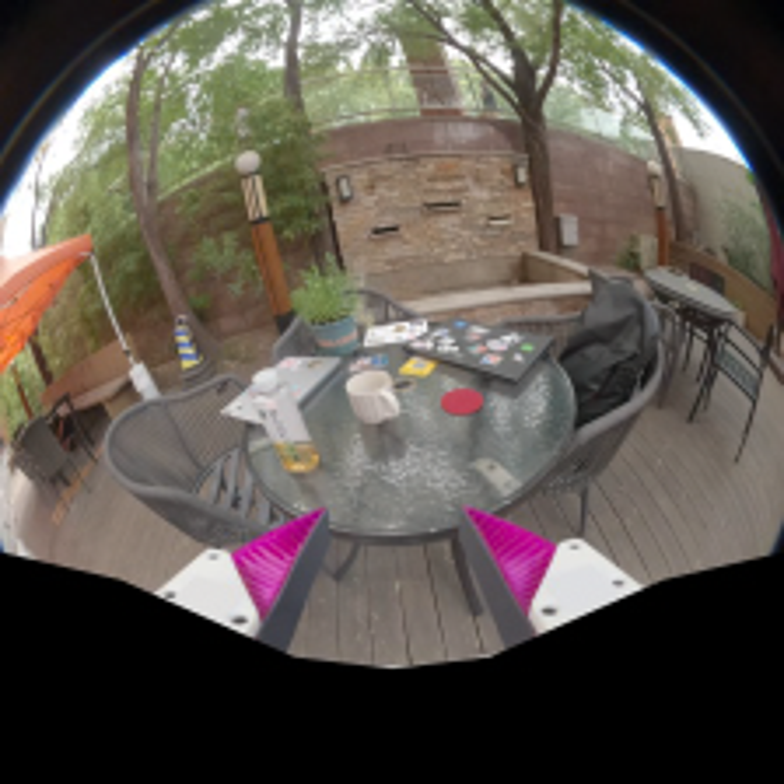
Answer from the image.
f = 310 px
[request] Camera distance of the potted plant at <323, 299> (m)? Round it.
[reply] Maybe 0.89 meters.
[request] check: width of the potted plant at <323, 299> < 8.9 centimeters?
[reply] no
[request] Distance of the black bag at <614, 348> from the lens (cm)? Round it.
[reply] The depth is 64 centimeters.
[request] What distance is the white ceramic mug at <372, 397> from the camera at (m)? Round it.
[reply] Its depth is about 0.57 meters.
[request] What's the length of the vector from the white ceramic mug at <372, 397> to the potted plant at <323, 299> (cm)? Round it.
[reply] It comes to 46 centimeters.
